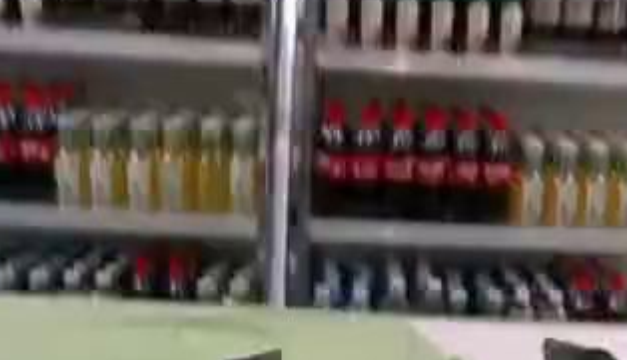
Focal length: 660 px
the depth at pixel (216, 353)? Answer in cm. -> Approx. 61.2cm.
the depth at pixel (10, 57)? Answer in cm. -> Approx. 172.9cm.
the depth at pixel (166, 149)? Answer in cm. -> Approx. 145.2cm.
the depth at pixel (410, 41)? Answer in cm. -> Approx. 141.4cm.
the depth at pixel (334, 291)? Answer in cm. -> Approx. 148.3cm.
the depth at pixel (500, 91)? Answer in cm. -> Approx. 165.6cm.
